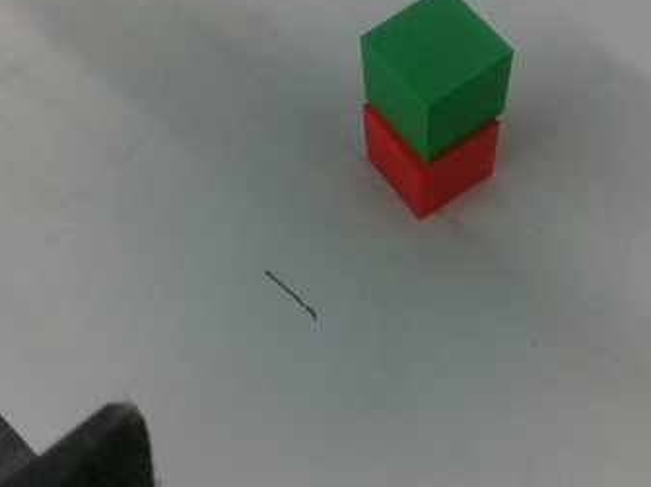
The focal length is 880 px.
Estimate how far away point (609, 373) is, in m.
0.42
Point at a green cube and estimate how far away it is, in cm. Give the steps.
Position in the image: (438, 59)
Opposite edges: (397, 13), (477, 128)
Apparent size = √((477 - 397)² + (128 - 13)²) = 140 px
Real size ≈ 6.5 cm
Depth = focal length · real size / apparent size = 880 · 6.5 / 140 = 40.9 cm
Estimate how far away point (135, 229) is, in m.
0.47
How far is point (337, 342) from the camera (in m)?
0.44
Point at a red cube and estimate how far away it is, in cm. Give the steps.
Position in the image: (430, 183)
Opposite edges: (370, 157), (490, 174)
Apparent size = √((490 - 370)² + (174 - 157)²) = 121 px
Real size ≈ 6.4 cm
Depth = focal length · real size / apparent size = 880 · 6.4 / 121 = 46.5 cm
